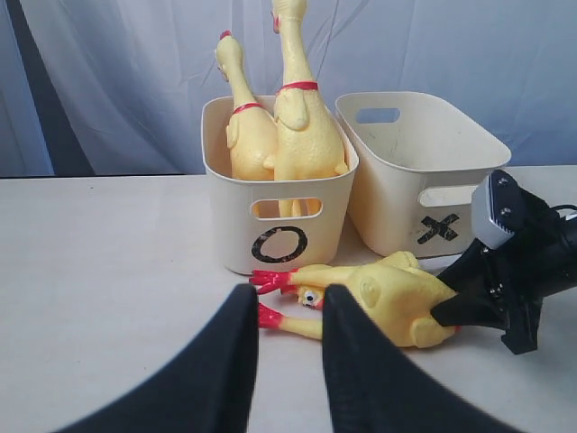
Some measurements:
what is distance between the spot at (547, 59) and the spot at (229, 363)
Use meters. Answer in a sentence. The Euclidean distance from the spot at (547, 59) to the spot at (229, 363) measures 0.957 m.
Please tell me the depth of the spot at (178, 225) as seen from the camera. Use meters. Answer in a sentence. The spot at (178, 225) has a depth from the camera of 0.622 m.
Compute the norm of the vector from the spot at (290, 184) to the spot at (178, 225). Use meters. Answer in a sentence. The distance of the spot at (290, 184) from the spot at (178, 225) is about 0.231 m.
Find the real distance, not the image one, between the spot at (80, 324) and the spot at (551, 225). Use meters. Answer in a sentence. Taking depth into account, the spot at (80, 324) and the spot at (551, 225) are 0.456 m apart.
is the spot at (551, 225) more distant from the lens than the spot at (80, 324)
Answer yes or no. no
